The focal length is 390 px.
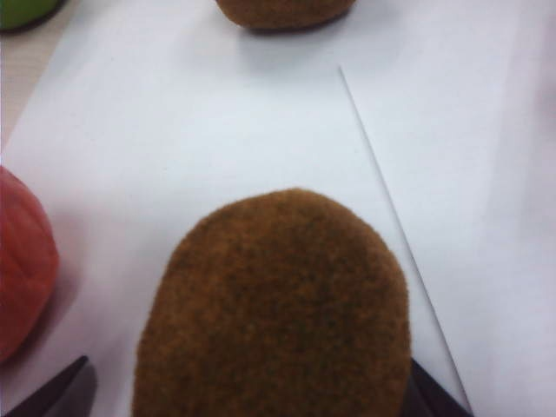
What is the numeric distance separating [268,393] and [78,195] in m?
0.130

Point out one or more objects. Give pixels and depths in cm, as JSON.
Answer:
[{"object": "fuzzy brown kiwi", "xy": [278, 313], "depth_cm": 7.2}, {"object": "white paper sheet", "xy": [216, 129], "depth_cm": 16.5}]

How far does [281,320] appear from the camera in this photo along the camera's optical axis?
7.1 centimetres

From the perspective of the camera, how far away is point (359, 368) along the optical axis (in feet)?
0.228

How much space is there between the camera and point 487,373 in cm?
10.2

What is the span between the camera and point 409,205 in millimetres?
130

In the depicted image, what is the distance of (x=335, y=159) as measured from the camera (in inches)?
5.74

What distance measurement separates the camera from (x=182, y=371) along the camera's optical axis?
0.070 meters

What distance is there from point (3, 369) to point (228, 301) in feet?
0.341

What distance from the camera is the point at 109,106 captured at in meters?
0.187

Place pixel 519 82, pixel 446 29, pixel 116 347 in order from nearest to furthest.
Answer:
pixel 116 347, pixel 519 82, pixel 446 29

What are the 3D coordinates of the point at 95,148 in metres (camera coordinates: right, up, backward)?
(-0.082, 0.026, -0.174)

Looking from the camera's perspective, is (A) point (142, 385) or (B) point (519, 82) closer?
(A) point (142, 385)

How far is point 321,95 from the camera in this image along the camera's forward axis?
0.164m

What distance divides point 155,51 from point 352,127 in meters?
0.115

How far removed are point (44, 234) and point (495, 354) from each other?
5.21 inches

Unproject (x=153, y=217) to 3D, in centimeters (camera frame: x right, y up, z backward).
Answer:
(-4.9, -0.4, -14.9)

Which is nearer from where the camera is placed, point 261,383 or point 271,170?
point 261,383
